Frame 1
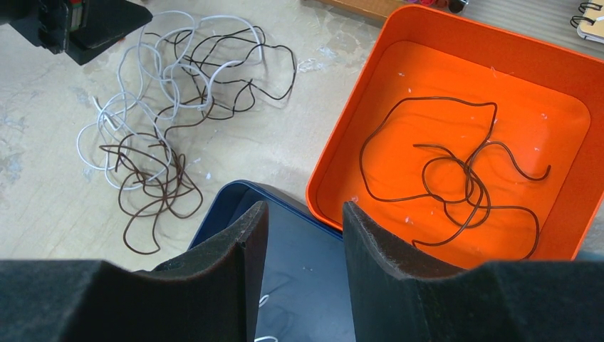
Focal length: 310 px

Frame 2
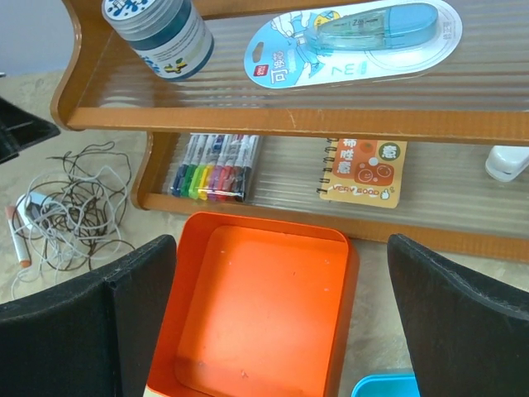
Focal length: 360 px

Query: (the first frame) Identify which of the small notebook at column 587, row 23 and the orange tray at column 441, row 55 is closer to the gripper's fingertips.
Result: The orange tray
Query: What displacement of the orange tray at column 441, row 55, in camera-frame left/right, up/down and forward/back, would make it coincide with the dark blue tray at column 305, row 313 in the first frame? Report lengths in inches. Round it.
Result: 5 inches left, then 9 inches down, then 0 inches forward
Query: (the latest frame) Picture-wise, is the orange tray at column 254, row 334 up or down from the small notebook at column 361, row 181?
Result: Down
